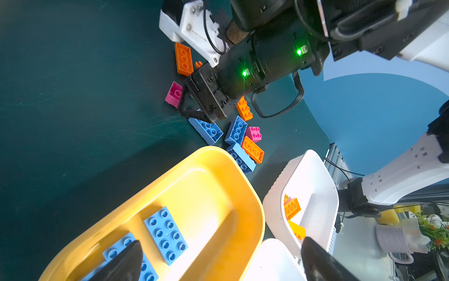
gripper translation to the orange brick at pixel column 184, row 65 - left 2.7in, then up 3.7in, then forward 12.0in
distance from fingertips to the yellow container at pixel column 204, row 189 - 7.3in
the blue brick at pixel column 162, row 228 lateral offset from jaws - left 2.9in
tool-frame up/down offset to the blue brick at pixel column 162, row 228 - down 3.4in
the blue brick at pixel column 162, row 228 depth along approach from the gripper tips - 3.3in
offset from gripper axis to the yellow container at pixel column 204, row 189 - left 1.0in, then down 3.5in
